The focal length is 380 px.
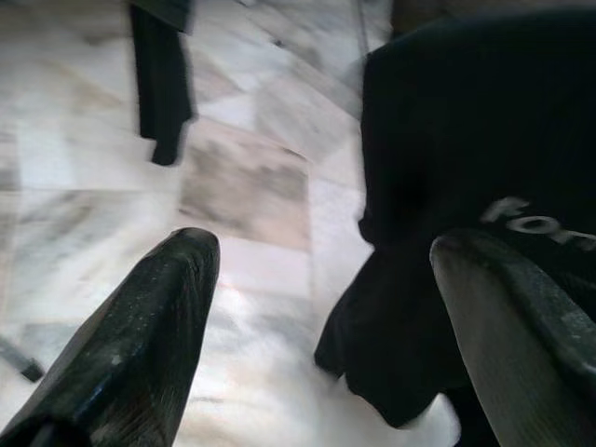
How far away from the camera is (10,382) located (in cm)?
64.1

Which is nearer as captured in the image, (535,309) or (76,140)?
(535,309)

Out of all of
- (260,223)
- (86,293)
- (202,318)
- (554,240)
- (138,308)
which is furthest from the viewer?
(260,223)

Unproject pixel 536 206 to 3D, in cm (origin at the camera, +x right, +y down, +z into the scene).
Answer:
(14.9, -1.1, 23.8)

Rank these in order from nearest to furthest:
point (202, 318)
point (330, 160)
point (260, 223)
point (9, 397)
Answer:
point (202, 318)
point (9, 397)
point (260, 223)
point (330, 160)

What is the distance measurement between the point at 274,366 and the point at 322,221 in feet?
1.16

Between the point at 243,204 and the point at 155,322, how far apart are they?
2.802 feet

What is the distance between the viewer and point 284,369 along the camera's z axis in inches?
28.56

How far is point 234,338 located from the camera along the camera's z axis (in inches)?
29.13

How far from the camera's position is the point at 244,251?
839 millimetres

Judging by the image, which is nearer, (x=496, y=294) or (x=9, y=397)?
(x=496, y=294)

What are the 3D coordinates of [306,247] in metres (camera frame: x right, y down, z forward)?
(0.011, 0.053, 0.869)

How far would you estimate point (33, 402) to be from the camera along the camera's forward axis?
53mm

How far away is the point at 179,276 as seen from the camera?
6.8 cm

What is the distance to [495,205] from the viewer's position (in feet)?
0.81

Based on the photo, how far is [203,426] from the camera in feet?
2.14

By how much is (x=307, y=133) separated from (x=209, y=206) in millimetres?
365

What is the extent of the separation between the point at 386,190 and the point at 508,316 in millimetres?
236

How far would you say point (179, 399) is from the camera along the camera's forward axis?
7.2 centimetres

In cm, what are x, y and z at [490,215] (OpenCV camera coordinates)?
(12.6, -0.6, 25.3)

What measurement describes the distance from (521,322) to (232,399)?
706mm

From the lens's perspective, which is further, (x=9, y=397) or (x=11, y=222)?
(x=11, y=222)

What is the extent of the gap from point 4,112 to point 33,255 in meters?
0.43
